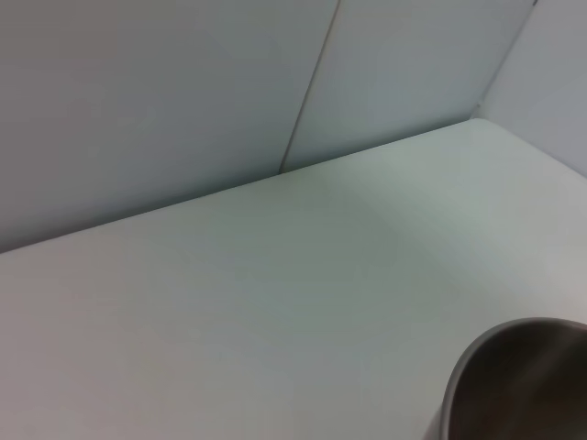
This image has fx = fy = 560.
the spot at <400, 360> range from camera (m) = 0.38
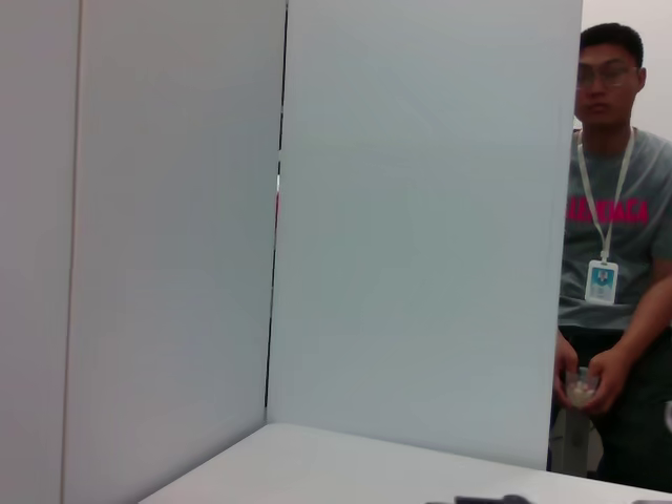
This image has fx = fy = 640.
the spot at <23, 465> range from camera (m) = 0.53
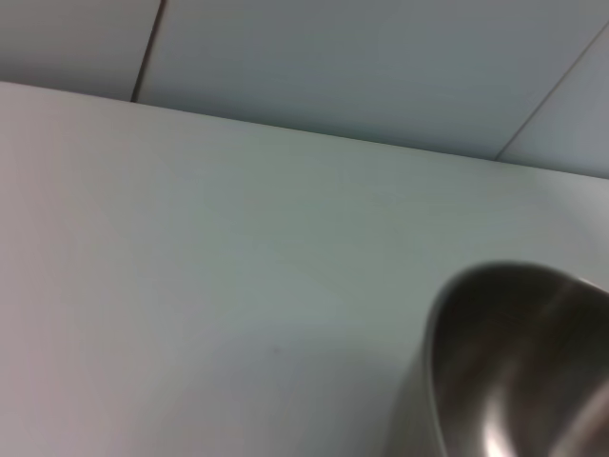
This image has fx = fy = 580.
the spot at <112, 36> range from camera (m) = 0.37
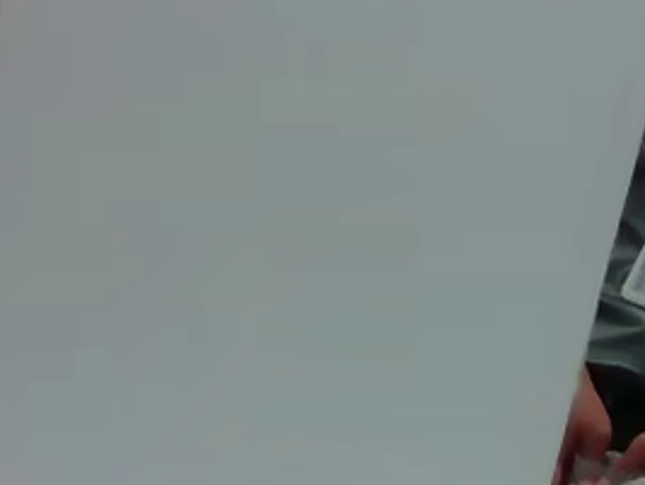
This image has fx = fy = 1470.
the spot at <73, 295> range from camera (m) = 0.90
